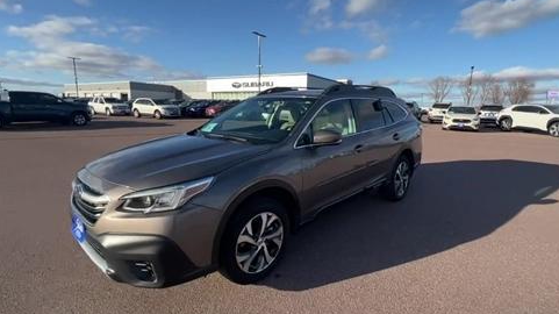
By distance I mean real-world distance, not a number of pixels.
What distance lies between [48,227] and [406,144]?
5.04 metres

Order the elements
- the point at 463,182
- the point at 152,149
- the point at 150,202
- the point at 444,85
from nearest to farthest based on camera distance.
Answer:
the point at 150,202
the point at 152,149
the point at 463,182
the point at 444,85

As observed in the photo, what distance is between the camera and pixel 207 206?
250 centimetres

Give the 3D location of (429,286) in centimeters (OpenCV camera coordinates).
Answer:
(130, 112, 287)

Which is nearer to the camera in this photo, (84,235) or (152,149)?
(84,235)

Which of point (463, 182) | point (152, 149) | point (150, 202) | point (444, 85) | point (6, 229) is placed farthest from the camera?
point (444, 85)

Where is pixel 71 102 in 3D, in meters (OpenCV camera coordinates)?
(-11.14, -2.90, 18.89)

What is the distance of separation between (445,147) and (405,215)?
28.2ft

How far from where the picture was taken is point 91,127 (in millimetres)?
19140

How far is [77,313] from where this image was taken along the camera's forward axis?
2620mm

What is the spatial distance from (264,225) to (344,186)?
1.34 m

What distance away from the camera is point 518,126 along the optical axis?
19.3 meters

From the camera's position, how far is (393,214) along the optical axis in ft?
15.2

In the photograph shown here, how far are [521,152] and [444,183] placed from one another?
6383mm

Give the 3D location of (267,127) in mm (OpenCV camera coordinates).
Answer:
(-118, -319, 3694)

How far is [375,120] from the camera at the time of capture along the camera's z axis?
4665 millimetres

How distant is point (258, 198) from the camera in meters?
2.94

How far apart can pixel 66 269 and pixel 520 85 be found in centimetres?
8244

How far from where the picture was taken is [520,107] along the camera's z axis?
1951 centimetres

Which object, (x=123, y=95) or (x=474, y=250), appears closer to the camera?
(x=474, y=250)

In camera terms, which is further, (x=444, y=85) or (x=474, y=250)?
(x=444, y=85)

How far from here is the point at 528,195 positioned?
18.3 feet

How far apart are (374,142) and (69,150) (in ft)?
31.7
